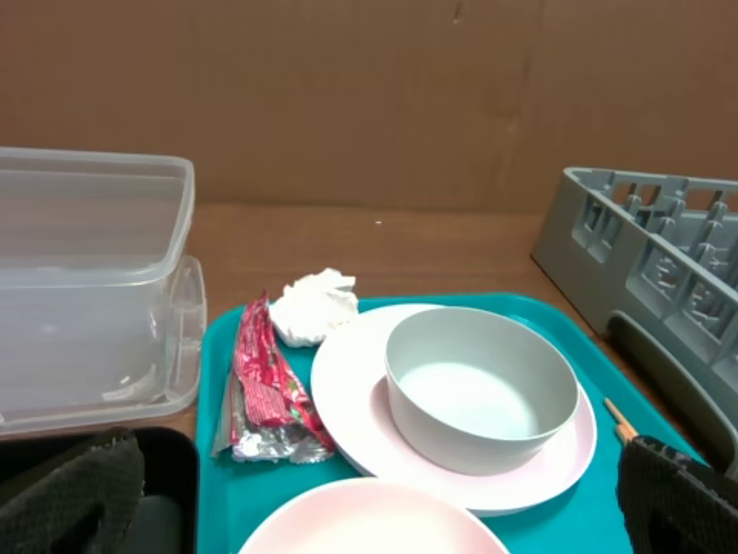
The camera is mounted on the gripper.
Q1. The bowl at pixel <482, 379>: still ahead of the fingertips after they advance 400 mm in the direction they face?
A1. no

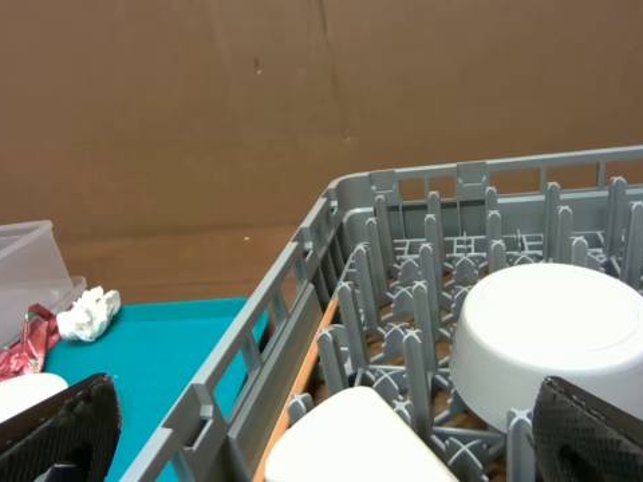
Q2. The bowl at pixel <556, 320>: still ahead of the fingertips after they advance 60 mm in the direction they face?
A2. yes

